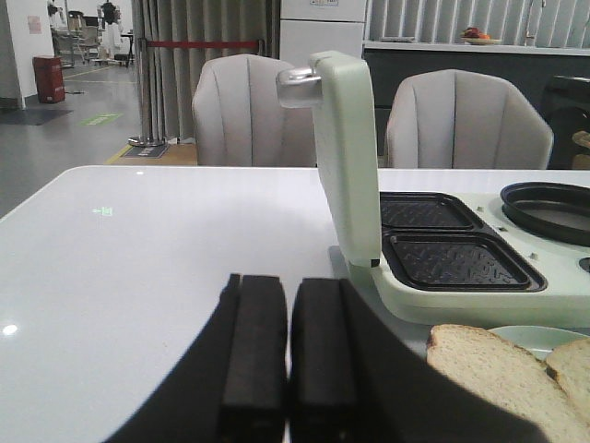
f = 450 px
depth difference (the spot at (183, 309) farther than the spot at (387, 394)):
376 mm
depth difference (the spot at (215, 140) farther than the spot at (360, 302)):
1528 mm
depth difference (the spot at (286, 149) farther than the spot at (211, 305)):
1300 mm
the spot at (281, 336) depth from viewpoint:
90 mm
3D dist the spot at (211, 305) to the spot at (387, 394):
403 mm
